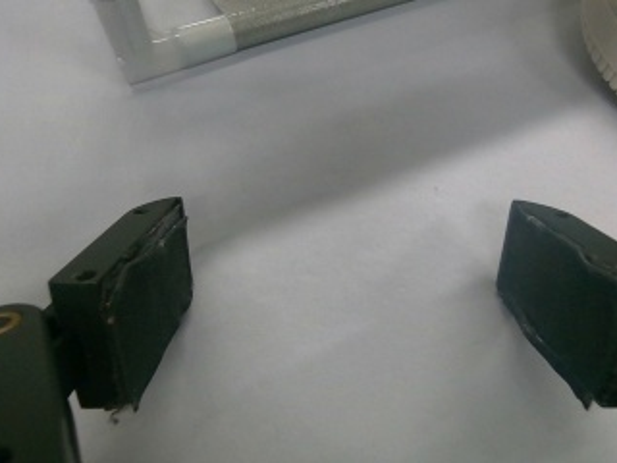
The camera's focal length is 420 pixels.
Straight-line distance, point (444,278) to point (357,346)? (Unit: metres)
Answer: Somewhere around 0.029 metres.
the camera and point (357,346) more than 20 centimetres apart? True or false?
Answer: False.
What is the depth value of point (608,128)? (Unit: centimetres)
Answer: About 12.7 centimetres.
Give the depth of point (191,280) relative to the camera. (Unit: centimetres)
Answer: Its depth is about 10.8 centimetres.
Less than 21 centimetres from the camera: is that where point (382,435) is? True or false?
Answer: True.
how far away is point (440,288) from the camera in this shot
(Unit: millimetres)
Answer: It's 109 millimetres away.
